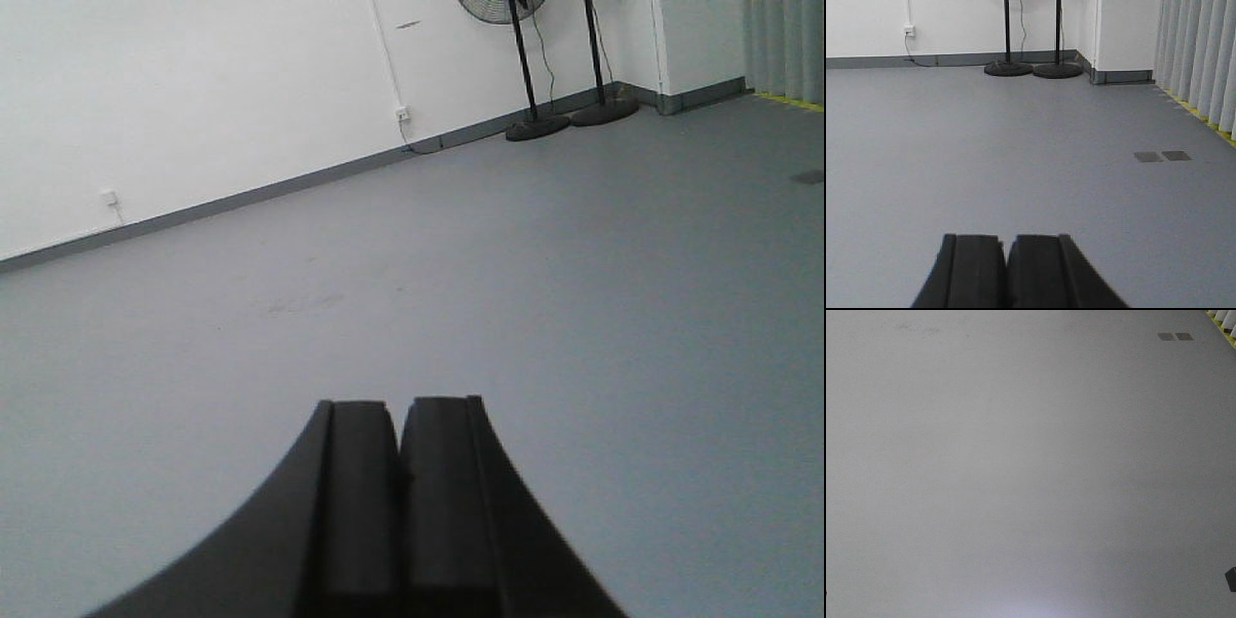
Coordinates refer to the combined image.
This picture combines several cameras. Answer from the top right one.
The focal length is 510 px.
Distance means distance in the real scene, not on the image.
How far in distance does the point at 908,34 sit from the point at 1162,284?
3.144 meters

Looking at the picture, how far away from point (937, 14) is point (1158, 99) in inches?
74.82

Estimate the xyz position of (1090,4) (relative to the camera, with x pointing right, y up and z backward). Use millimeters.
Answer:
(423, 1065, -3619)

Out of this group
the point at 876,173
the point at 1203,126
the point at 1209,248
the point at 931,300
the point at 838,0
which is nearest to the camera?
the point at 931,300

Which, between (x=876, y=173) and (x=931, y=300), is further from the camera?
(x=876, y=173)

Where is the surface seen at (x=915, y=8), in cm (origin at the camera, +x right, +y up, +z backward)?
(-91.6, 116.1, -399.5)

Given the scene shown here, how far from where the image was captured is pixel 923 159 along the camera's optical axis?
8.007 ft

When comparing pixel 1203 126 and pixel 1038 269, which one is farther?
pixel 1203 126

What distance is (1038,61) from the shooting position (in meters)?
4.187

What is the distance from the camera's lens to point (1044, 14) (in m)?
4.063

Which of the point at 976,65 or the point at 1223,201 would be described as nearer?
the point at 1223,201

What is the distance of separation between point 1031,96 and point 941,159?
1129mm

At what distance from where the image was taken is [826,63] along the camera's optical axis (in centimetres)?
408.0

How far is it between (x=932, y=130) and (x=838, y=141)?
19.69 inches

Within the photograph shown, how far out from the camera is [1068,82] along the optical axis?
3.668 metres

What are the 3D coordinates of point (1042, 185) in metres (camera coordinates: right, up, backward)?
(0.049, -0.135, -2.191)

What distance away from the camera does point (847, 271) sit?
163.0 centimetres

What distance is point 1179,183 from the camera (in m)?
2.197

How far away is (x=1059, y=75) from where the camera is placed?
3.794m

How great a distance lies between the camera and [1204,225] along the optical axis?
188.5 centimetres

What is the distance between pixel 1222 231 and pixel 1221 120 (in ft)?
2.964

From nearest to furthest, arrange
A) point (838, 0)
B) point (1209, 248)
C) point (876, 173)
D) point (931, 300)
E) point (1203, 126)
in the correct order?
point (931, 300)
point (1209, 248)
point (876, 173)
point (1203, 126)
point (838, 0)

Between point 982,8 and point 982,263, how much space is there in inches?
162.01
